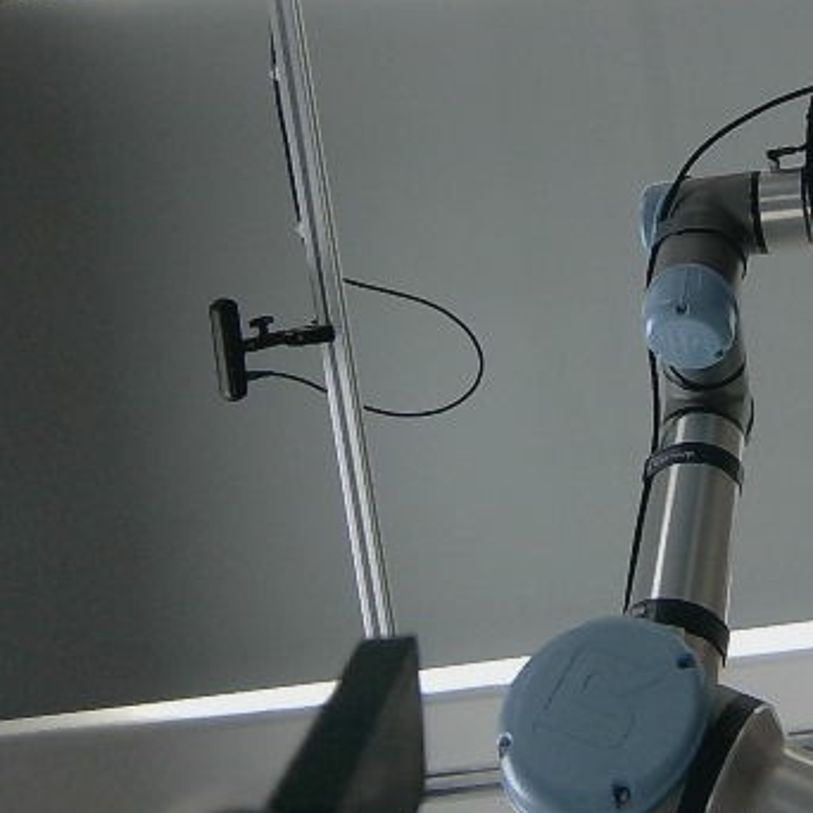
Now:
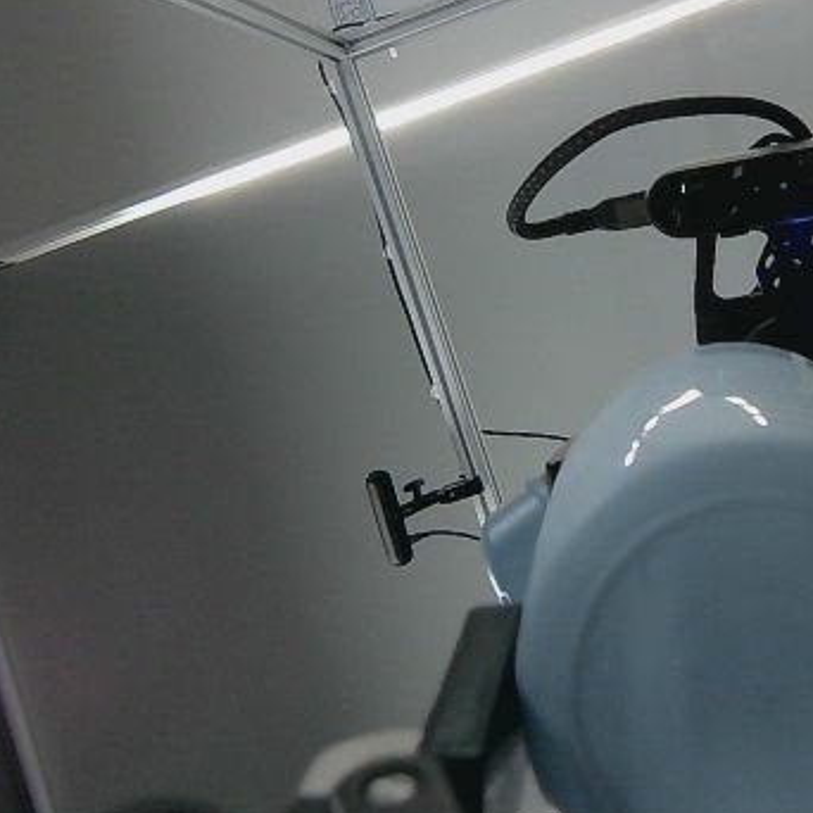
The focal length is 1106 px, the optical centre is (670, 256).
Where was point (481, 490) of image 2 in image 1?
[331, 339]
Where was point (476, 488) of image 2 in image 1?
[327, 336]
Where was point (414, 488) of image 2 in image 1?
[261, 324]
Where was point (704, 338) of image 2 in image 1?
moved
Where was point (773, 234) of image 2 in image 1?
moved
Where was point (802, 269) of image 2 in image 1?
moved
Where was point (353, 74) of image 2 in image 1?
out of view
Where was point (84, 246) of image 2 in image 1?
out of view
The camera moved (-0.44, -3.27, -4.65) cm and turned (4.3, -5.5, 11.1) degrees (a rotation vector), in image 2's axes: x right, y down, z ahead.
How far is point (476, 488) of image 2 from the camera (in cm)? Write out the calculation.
Same point in image 1: (327, 336)
Lens distortion: small
Without the rotation = (327, 336) rotated by (-4.3, 5.5, -11.1) degrees = (466, 470)
Parallax in y = 470 − 488 = -18 px
Pixels from centre = 470 − 256 = 214 px
Depth = (focal length × move down − pixels from centre × move ahead) / parallax = (1106 × (-3.27) − 214 × (-4.65)) / (-18) = (-3616.62 − (-995.1)) / (-18) = -2621.52 / (-18) = 145.6 cm
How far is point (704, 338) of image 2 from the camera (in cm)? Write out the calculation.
Same point in image 1: it moved, so can't triangulate
Depth ≈ 36.4 cm
